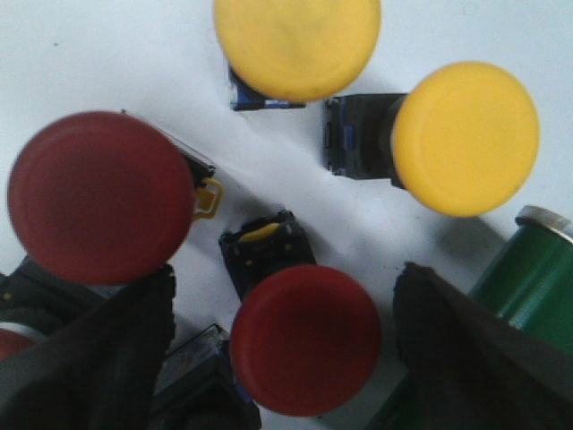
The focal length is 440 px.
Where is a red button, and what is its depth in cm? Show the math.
Location: (305, 333)
Edges: (237, 374), (373, 306)
Apparent span = √((373 − 237)² + (374 − 306)²) = 152 px
Physical span ≈ 3.7 cm
Distance from the camera = focal length × physical span / apparent span = 440 × 3.7 / 152 = 10.7 cm
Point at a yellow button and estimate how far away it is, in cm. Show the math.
Location: (297, 49)
Edges: (224, 51), (372, 51)
Apparent span = 372 − 224 = 148 px
Physical span ≈ 3.4 cm
Distance from the camera = focal length × physical span / apparent span = 440 × 3.4 / 148 = 10.1 cm
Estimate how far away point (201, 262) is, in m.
0.177
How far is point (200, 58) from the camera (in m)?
0.166
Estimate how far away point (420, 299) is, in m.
0.108
